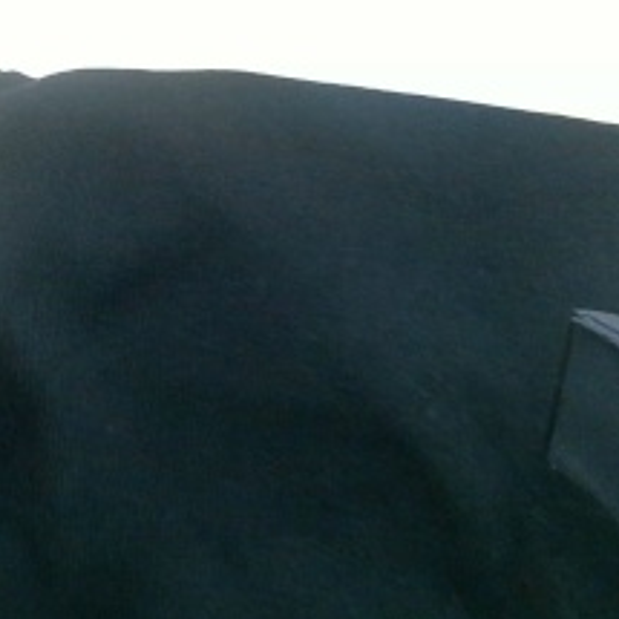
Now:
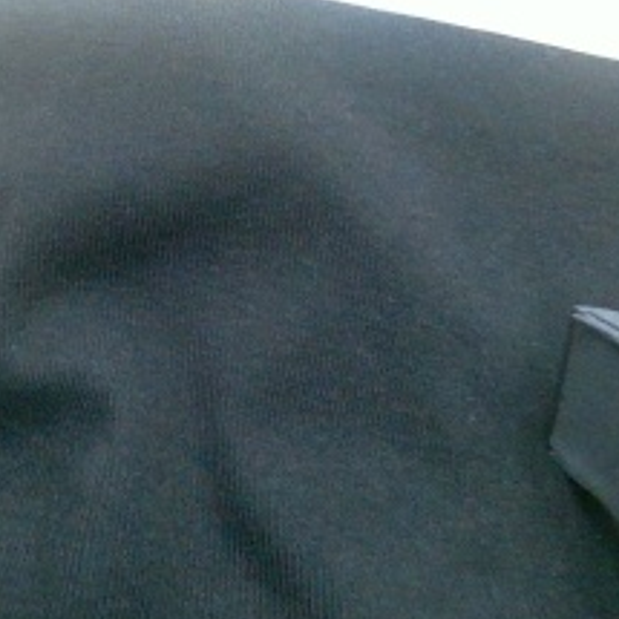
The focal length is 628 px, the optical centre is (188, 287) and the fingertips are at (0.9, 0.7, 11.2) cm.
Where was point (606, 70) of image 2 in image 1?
[519, 121]
